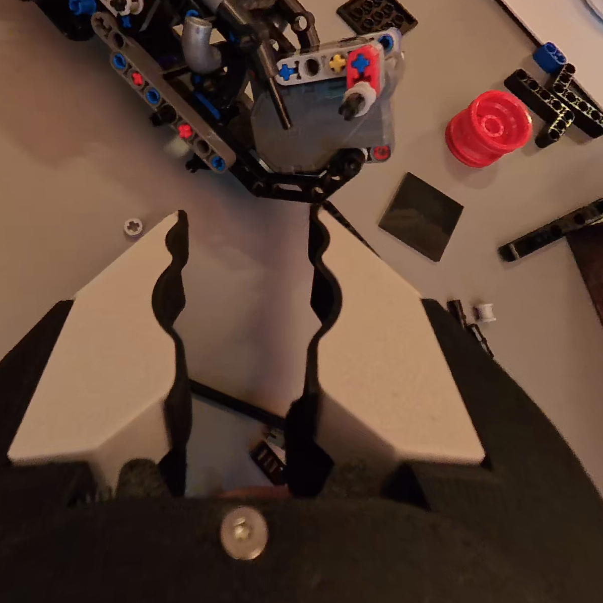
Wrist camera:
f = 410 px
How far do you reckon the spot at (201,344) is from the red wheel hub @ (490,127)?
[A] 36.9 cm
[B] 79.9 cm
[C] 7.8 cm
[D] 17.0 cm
D
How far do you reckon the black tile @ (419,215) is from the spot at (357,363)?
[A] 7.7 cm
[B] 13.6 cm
B
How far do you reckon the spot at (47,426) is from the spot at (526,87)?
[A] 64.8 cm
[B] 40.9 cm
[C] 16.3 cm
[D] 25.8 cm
D
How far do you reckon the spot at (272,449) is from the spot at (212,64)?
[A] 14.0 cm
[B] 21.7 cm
A
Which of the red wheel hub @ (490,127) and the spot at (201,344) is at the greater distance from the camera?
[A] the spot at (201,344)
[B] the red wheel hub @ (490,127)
B
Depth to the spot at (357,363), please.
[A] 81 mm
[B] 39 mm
A
